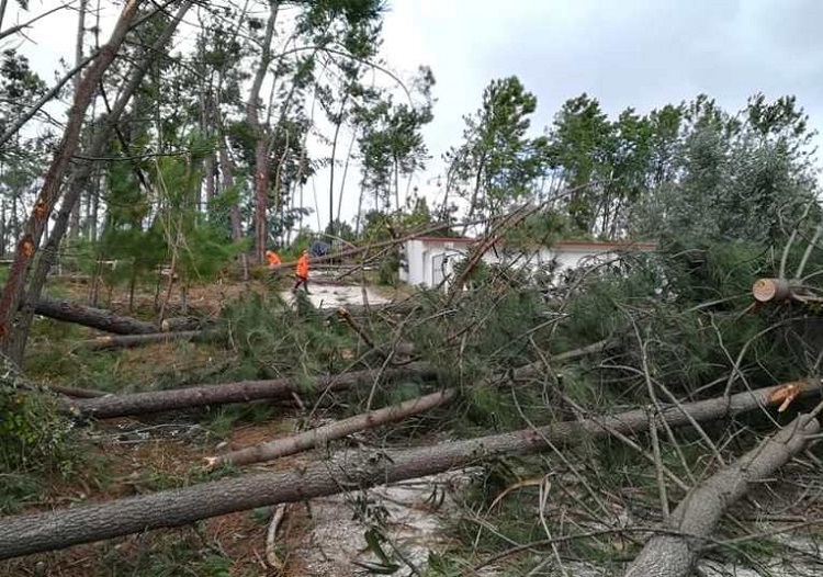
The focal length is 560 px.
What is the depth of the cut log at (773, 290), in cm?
338.5
